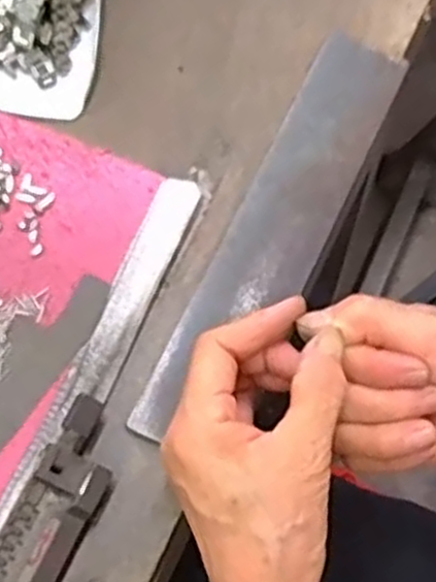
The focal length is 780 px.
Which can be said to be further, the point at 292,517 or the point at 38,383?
the point at 38,383

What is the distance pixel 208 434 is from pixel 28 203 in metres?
0.175

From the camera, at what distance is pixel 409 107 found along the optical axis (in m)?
1.287

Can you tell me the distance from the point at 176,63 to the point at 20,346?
0.604 ft

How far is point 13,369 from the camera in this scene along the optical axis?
0.382 metres

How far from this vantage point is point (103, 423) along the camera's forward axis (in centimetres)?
37.8

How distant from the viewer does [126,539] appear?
1.184 ft

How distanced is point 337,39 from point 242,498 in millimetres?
269

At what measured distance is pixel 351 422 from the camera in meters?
0.336

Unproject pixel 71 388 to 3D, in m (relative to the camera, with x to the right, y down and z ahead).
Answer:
(-0.071, 0.048, 0.377)

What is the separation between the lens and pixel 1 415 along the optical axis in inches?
14.71

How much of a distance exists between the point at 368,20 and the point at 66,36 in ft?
0.554

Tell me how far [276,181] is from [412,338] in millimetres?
129

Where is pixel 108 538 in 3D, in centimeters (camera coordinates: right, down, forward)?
(-5.2, 11.8, 36.1)

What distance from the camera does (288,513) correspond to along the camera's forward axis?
11.47 inches

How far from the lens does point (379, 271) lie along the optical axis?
3.245ft

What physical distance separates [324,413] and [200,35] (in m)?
0.252

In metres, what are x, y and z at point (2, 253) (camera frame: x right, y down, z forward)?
(-0.108, -0.017, 0.402)

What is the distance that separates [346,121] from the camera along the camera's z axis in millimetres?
430
